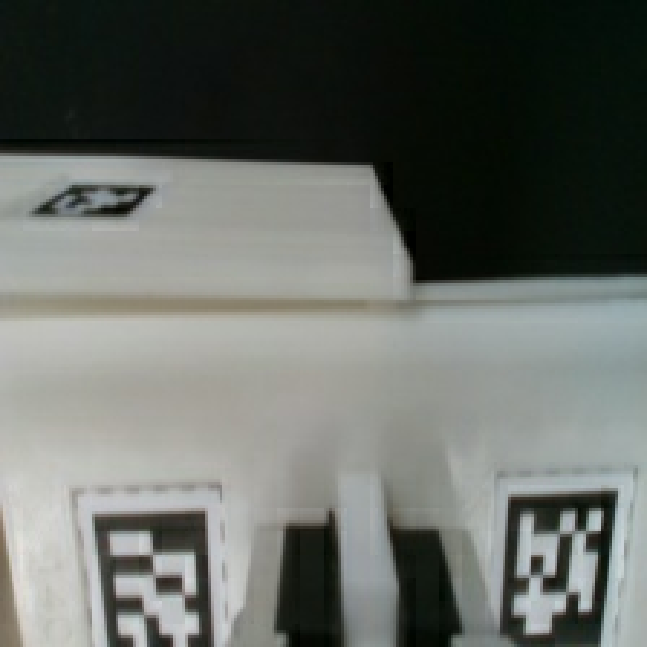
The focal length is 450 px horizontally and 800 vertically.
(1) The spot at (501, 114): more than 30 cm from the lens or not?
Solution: No.
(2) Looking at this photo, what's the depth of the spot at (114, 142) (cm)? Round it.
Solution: Approximately 13 cm.
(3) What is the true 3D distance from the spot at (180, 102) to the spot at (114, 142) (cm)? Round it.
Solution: Approximately 2 cm.
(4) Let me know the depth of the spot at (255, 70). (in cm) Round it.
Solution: Approximately 12 cm.
